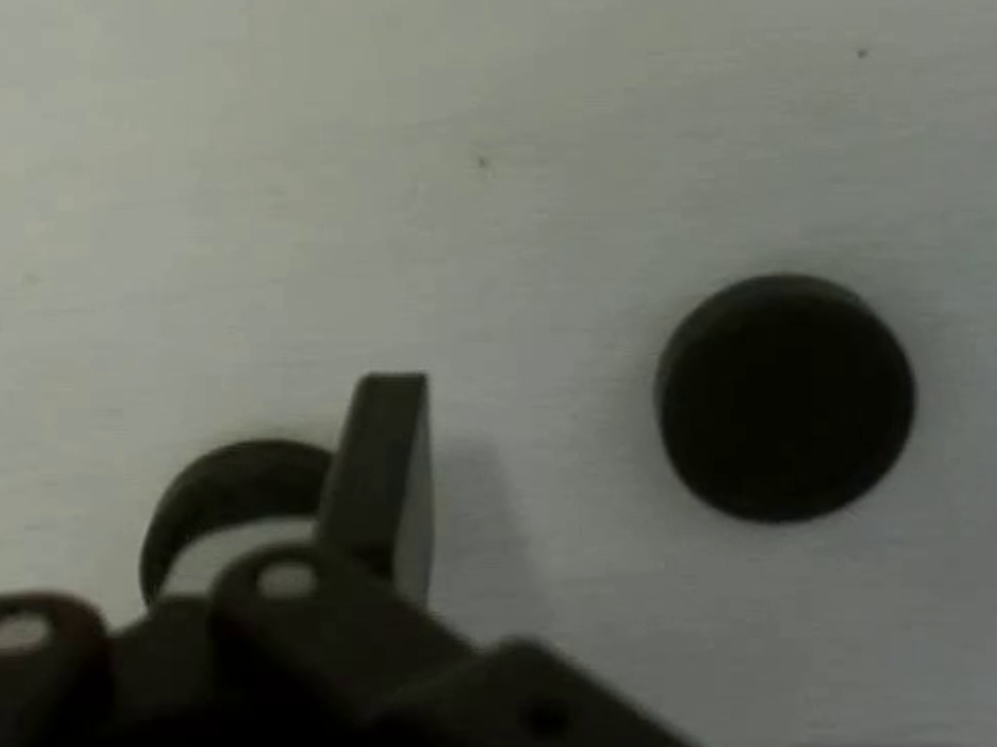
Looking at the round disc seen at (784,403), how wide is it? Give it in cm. 3.1
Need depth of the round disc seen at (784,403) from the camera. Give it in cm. 18.0
